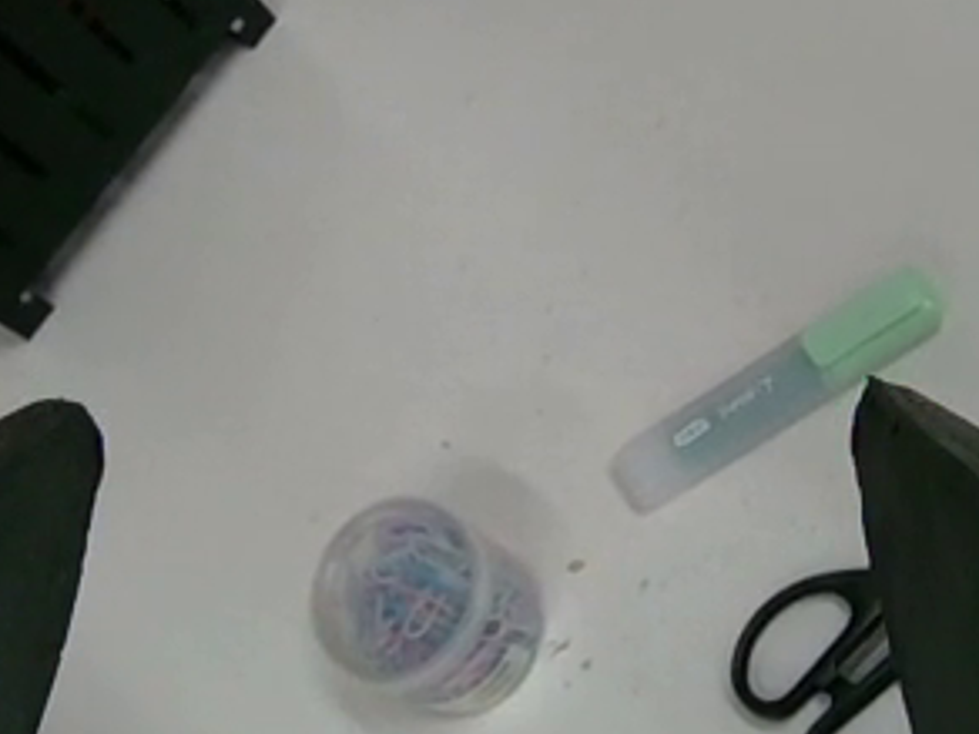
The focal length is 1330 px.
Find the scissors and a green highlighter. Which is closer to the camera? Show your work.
Scissors: pixel (853, 675), depth ≈ 38.8 cm
Green highlighter: pixel (890, 316), depth ≈ 42.8 cm
Compare the depths: 38.8 < 42.8
Closer to the camera: scissors
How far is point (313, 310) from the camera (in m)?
0.535
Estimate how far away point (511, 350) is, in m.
0.491
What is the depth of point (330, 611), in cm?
41.4
